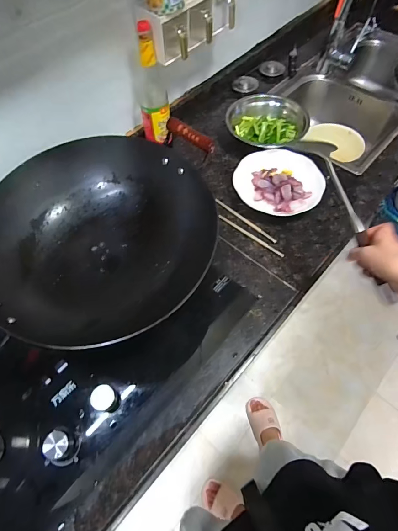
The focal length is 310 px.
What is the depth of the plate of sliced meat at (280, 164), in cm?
74.7
